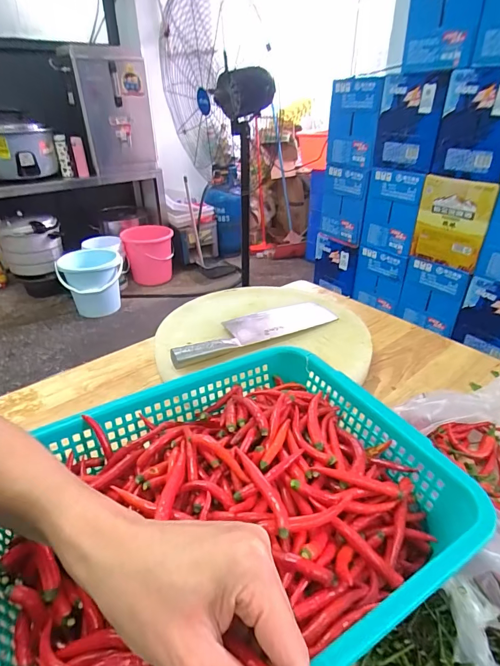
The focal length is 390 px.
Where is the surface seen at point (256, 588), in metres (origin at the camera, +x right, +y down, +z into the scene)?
(0.003, 0.128, 0.193)

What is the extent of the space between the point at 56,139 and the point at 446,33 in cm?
201.1

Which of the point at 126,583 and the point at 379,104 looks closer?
the point at 126,583

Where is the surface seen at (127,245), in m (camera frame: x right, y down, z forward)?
(-0.829, -0.592, 2.601)

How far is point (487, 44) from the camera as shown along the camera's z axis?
40.04 inches

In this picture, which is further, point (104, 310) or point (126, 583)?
point (104, 310)

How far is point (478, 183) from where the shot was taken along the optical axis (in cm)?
113.5

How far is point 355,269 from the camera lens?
5.329 ft

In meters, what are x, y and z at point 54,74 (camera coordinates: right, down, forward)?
(-1.132, -1.500, 2.233)

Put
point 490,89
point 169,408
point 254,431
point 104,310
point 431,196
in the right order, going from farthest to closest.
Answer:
point 104,310 > point 431,196 > point 490,89 > point 169,408 > point 254,431

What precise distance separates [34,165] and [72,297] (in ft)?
2.581

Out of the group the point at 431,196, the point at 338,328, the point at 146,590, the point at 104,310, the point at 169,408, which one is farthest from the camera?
the point at 104,310

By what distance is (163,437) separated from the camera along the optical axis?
0.399m

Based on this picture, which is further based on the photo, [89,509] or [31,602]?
[31,602]

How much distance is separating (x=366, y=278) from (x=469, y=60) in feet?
2.489

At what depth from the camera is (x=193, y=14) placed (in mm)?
1257

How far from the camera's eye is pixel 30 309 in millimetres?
2414

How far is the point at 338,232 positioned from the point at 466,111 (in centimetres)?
61.2

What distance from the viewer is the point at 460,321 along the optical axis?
52.99 inches

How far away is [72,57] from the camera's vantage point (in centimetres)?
205.8

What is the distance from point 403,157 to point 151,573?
1.442 m

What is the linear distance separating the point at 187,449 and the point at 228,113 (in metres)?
1.300

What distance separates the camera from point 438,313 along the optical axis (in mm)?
1412
